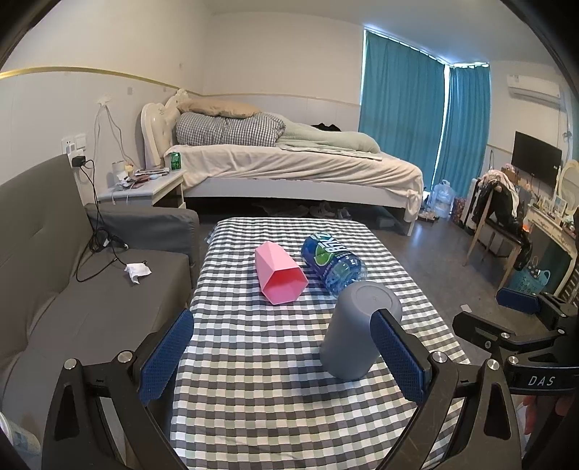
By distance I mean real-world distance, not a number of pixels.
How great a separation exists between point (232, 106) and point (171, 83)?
28.52 inches

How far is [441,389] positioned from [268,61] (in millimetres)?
3249

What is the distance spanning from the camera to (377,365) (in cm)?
23.4

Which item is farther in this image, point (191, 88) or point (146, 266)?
point (191, 88)

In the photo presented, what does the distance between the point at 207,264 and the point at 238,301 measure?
0.11m

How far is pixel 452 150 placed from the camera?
2.52 meters

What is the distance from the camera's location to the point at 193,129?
1.43m

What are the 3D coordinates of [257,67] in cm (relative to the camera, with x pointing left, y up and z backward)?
(30.6, 233.6, -218.6)

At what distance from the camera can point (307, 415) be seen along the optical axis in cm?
18.0

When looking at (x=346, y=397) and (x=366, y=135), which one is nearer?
(x=346, y=397)

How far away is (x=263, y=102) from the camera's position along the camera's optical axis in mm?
2439

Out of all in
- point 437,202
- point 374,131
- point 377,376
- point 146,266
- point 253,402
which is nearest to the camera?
point 253,402

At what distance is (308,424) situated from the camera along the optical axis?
6.70 inches

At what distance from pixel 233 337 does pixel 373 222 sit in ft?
6.22

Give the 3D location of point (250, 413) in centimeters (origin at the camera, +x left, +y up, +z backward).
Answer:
(3.2, -16.9, -17.8)

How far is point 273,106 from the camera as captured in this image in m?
2.48

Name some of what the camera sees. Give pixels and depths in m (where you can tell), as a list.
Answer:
- checkered table (271, 361): 0.239 m
- pink faceted cup (280, 277): 0.303 m
- grey sofa (72, 289)
- bed (289, 162): 1.427 m
- blue water bottle (333, 263)
- grey cup (356, 331): 0.182 m

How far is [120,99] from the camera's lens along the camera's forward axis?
0.86 m
